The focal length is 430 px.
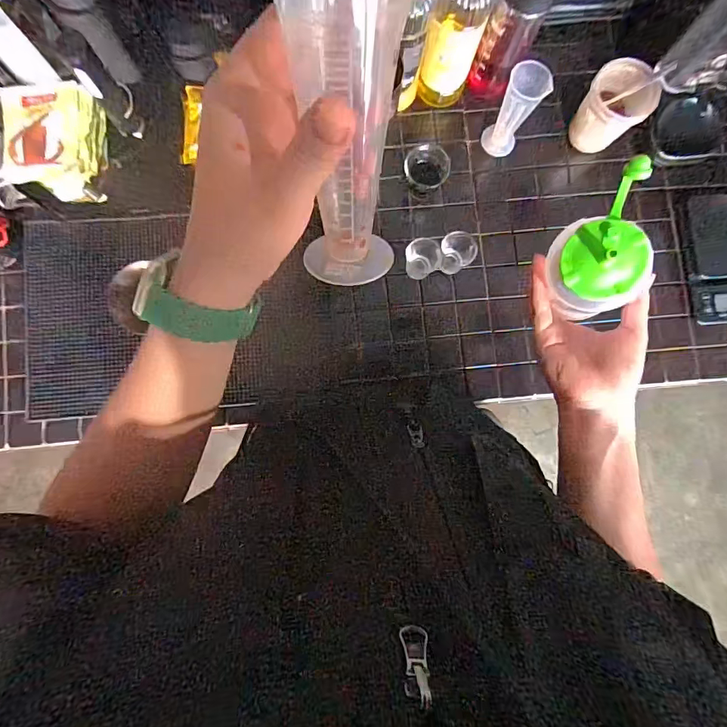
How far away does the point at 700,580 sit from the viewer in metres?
1.555

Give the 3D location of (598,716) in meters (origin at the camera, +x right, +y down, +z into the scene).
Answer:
(0.145, 0.217, 0.265)

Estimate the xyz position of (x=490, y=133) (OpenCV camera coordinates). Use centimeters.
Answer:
(19.8, -35.8, 66.9)

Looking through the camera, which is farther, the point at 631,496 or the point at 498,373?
the point at 498,373

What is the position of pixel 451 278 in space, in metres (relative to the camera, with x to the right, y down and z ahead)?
(0.133, -0.129, 0.652)

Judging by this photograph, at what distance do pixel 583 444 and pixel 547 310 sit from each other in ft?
0.400

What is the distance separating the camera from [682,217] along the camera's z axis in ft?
2.183

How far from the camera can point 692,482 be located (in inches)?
60.80

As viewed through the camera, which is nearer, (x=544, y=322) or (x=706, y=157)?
(x=544, y=322)

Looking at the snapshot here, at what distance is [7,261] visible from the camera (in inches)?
25.21

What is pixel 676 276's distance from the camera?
2.191 feet

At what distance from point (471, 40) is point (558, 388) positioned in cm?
51.4

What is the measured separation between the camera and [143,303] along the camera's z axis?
240 mm

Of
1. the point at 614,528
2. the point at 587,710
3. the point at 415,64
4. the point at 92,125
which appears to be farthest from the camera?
the point at 415,64

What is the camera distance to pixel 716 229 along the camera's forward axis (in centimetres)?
72.2

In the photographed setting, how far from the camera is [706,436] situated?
4.906ft

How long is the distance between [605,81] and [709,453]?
57.32 inches

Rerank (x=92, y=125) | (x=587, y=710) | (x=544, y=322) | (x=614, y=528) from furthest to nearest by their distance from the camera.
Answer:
(x=92, y=125)
(x=544, y=322)
(x=614, y=528)
(x=587, y=710)

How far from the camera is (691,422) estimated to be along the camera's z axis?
149.3 cm

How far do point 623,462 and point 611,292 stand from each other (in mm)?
140

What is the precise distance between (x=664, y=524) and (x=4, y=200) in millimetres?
2054

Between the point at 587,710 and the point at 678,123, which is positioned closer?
the point at 587,710

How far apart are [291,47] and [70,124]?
1.664ft
